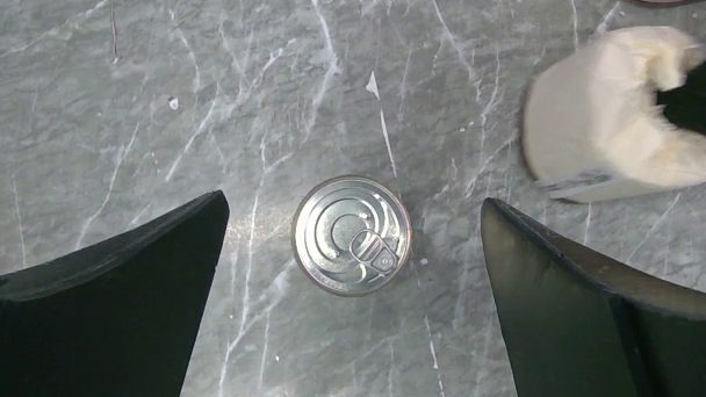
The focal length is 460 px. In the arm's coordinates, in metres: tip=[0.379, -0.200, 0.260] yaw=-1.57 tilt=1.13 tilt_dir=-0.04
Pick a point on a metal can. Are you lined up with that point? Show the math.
Metal can: pixel (351, 235)
Spot straight below the gripper: (341, 235)
Offset right in the picture ≈ 0.006 m
Offset up in the picture ≈ 0.001 m
Picture right, in the arm's axes = (cos(yaw), sin(yaw)) = (cos(-1.57), sin(-1.57)) = (0.001, -1.000)
Picture up, in the arm's axes = (-sin(yaw), cos(yaw)) = (1.000, 0.001)
Move = offset right * picture right + offset up * picture up = 0.006 * (0.001, -1.000) + 0.001 * (1.000, 0.001) = (0.001, -0.006) m
Goal = tip + move = (0.379, -0.200) + (0.001, -0.006) = (0.380, -0.206) m
Length of the move = sqrt(0.001^2 + (-0.006)^2) = 0.006 m
Lined up (within 0.02 m)? 0.006 < 0.02, so yes
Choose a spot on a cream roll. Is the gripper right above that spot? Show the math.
Cream roll: pixel (604, 132)
Spot straight below the gripper: (341, 235)
Offset right in the picture ≈ 0.170 m
Offset up in the picture ≈ 0.069 m
Picture right, in the arm's axes = (cos(yaw), sin(yaw)) = (cos(-1.57), sin(-1.57)) = (0.001, -1.000)
Picture up, in the arm's axes = (-sin(yaw), cos(yaw)) = (1.000, 0.001)
Move = offset right * picture right + offset up * picture up = 0.170 * (0.001, -1.000) + 0.069 * (1.000, 0.001) = (0.069, -0.170) m
Goal = tip + move = (0.379, -0.200) + (0.069, -0.170) = (0.448, -0.370) m
Length of the move = sqrt(0.069^2 + (-0.170)^2) = 0.183 m
Lined up (within 0.02 m)? 0.183 >= 0.02, so no
